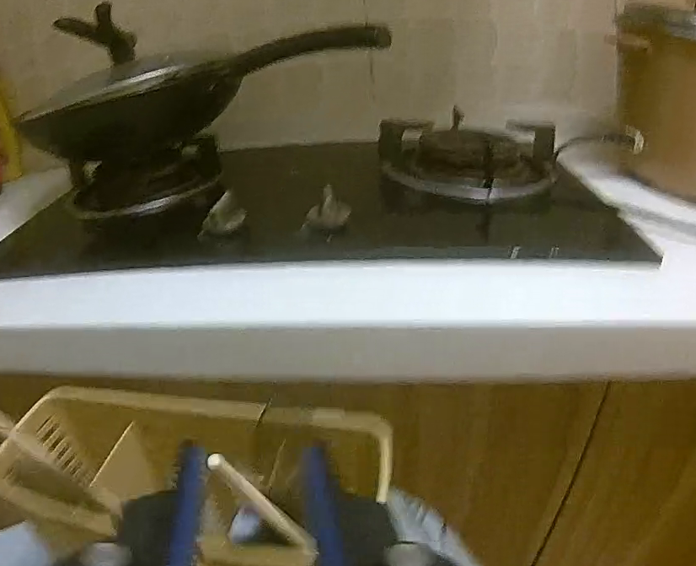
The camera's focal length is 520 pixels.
How far does the spot at x=335, y=180 lie from the point of view of this shot? No need to be exact. Reply in plain English.

It's 61 cm away.

Depth estimate for the spot at x=275, y=302, please. No need to be exact. Reply in plain English.

That's 38 cm.

Is the spot at x=661, y=463 further away from the camera than the spot at x=108, y=148? Write 1 for yes and 0 for no.

0

Figure out the depth difference between the spot at x=379, y=161 and the closer spot at x=73, y=385
No need to be exact. Reply in plain English.

Just about 25 cm.

